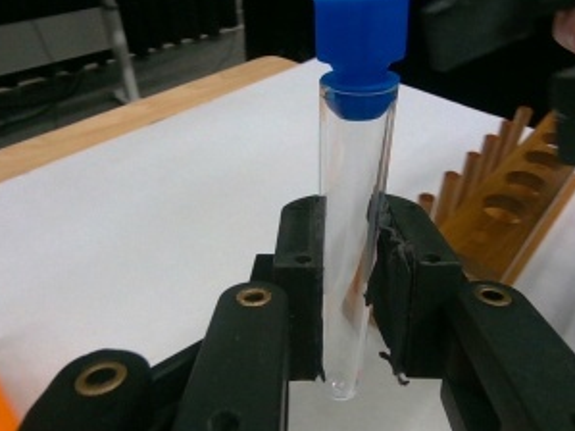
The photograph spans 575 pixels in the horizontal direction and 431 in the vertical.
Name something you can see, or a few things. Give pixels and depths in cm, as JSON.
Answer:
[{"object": "blue cap", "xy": [360, 87], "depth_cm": 6.5}]

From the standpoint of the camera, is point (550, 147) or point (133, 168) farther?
point (133, 168)

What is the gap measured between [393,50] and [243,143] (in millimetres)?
362

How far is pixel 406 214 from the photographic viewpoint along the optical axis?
0.091 m

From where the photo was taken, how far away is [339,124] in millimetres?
68

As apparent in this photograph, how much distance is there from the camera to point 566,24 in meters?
0.148

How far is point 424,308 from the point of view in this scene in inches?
2.96

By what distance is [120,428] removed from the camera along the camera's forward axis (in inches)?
2.00

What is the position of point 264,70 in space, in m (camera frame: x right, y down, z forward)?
(-0.033, -0.210, 0.608)

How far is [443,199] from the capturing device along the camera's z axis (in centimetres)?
25.2

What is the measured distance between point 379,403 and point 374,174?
0.182 meters

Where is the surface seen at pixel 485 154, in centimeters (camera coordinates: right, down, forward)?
(13.7, -4.2, 28.0)

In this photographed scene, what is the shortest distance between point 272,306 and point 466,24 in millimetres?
143

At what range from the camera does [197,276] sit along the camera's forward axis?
28.4 cm

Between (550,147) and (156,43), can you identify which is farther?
(156,43)

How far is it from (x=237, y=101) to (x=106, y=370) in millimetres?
453

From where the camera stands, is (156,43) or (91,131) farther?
(156,43)

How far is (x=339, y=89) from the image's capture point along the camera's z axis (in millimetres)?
66
